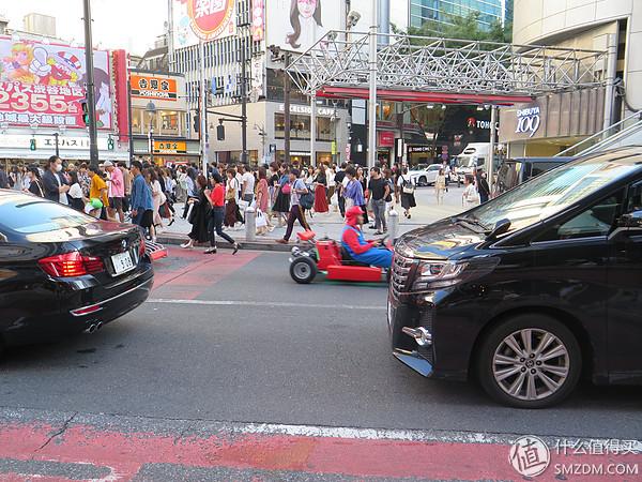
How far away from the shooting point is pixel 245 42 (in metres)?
53.8

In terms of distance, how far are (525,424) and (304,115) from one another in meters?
52.9

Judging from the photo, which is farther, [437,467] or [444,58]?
[444,58]

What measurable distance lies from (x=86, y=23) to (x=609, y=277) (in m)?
14.9

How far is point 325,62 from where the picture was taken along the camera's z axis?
19.5m

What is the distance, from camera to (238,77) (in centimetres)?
5341

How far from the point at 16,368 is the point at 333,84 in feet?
54.3

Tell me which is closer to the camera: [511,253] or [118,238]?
[511,253]

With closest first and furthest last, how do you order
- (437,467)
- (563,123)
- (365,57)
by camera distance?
1. (437,467)
2. (365,57)
3. (563,123)

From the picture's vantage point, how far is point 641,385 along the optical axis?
12.3 ft

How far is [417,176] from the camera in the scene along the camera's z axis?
39.4 meters

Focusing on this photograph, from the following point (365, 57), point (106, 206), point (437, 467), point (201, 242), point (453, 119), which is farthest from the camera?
point (453, 119)

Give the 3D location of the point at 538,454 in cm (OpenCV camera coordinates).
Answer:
(130, 127, 328)

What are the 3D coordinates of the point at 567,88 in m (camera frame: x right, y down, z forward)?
(10.08, -6.23, 22.45)

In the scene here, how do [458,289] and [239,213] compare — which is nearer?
[458,289]

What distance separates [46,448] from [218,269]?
6118 mm

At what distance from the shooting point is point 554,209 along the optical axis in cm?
385

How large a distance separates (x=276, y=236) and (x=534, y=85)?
14.0 meters

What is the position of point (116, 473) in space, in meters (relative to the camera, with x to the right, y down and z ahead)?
(-1.14, 1.29, 3.05)

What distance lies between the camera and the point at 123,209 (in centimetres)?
1440

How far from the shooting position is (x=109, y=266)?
15.9ft

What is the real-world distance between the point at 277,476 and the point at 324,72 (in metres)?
18.1

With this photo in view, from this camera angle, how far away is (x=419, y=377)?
4422 mm
